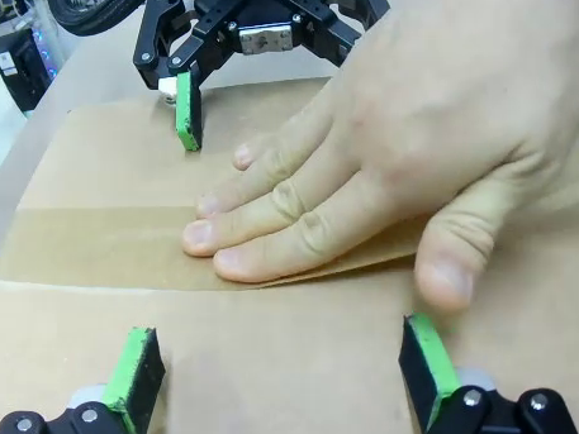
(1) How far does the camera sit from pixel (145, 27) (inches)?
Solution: I'd say 10.0 inches.
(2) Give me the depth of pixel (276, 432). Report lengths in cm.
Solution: Somewhere near 14.6 centimeters.
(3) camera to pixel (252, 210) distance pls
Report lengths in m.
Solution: Approximately 0.191 meters.
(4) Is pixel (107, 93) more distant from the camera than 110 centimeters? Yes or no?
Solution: no
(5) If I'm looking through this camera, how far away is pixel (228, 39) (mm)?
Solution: About 263 millimeters.
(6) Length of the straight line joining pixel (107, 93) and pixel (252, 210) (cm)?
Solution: Looks like 40.2 centimeters.
